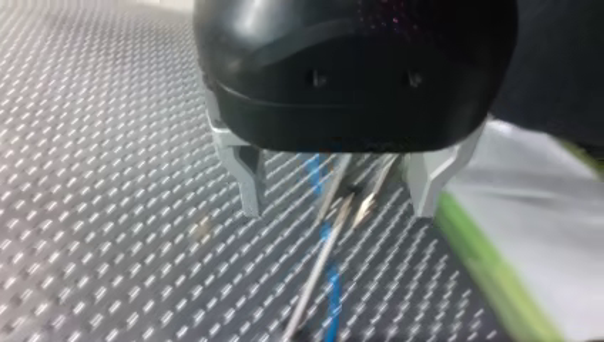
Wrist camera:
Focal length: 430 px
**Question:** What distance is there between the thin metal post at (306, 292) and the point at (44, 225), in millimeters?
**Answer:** approximately 192 mm

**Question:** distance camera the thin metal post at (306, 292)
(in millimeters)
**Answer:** approximately 260 mm

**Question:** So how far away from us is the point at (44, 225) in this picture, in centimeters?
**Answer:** approximately 30.4 cm

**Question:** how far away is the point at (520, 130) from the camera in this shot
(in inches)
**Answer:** approximately 32.6 in

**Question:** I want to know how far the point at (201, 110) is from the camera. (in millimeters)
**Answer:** approximately 494 mm

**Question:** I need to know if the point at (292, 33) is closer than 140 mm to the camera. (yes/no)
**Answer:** yes

